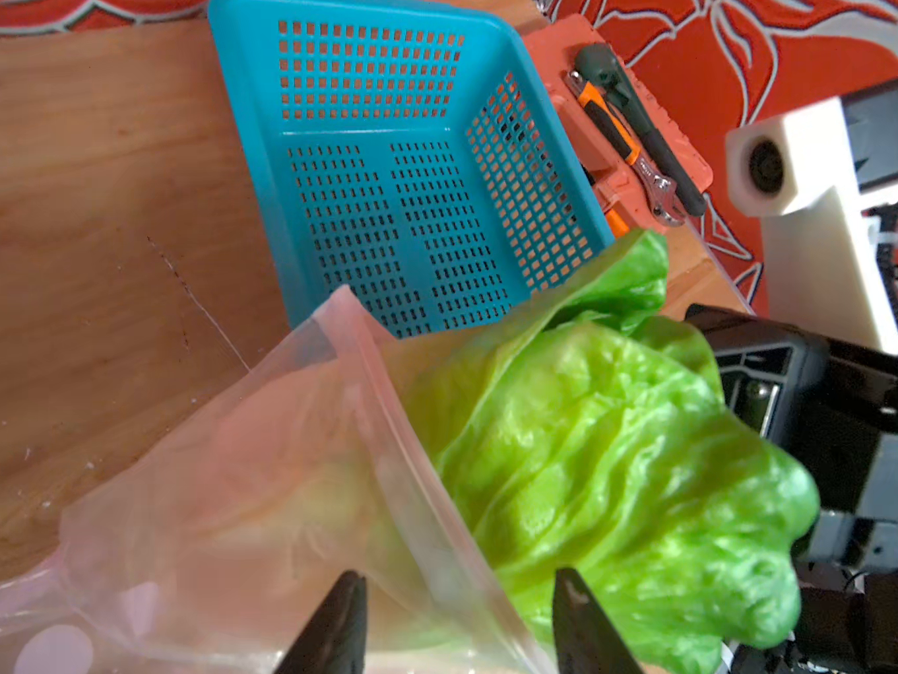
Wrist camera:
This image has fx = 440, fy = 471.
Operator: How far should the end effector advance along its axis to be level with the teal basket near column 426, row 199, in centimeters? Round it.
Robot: ~40 centimeters
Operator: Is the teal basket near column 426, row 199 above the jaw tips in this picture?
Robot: yes
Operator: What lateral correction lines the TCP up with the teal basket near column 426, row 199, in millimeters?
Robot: left: 31 millimeters
